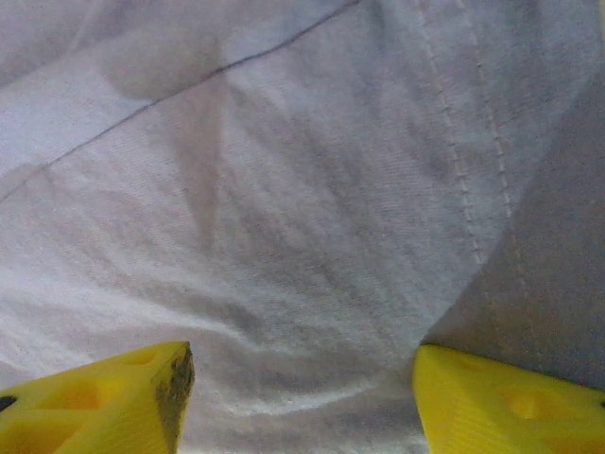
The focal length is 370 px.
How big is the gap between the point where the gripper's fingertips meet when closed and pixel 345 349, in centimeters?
1.2

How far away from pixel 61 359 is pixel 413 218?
0.470ft

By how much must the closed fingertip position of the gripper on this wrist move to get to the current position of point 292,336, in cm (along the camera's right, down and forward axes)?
(-0.4, -0.3, 1.1)

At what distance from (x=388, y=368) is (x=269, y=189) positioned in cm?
5.6

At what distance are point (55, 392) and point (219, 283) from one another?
0.155ft

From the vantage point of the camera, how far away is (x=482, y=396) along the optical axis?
0.07 meters

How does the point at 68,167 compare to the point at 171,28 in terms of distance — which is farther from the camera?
the point at 68,167

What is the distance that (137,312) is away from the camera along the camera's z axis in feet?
0.41

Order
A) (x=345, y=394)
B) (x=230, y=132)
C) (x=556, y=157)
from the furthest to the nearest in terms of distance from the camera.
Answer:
(x=345, y=394) → (x=230, y=132) → (x=556, y=157)

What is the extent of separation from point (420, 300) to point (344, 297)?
18mm

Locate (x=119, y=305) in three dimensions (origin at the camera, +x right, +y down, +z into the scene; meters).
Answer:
(-0.062, 0.027, 0.126)

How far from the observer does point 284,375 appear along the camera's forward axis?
11.3cm

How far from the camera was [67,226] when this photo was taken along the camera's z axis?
0.12 metres

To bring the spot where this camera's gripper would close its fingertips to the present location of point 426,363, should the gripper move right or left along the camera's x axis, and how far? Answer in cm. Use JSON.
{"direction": "right", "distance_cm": 2.8}

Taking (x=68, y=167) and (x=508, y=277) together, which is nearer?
(x=508, y=277)

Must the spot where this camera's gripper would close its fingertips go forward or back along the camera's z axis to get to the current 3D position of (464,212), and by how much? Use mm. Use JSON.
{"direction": "back", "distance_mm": 20}

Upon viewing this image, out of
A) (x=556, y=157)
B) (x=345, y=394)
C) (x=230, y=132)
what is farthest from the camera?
(x=345, y=394)

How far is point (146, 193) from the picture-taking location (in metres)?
0.10

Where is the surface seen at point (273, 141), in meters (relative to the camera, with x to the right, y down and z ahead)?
(-0.006, -0.019, 0.082)

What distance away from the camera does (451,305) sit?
0.273ft

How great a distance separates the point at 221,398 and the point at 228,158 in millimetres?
81

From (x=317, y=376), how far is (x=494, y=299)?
0.06 m

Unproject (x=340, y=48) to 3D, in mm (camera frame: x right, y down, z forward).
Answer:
(8, -34, 70)

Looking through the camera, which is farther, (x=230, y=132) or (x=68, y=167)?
(x=68, y=167)

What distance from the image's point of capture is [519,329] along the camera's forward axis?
0.262 ft

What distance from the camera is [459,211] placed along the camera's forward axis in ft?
0.24

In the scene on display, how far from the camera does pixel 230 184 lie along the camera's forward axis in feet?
0.30
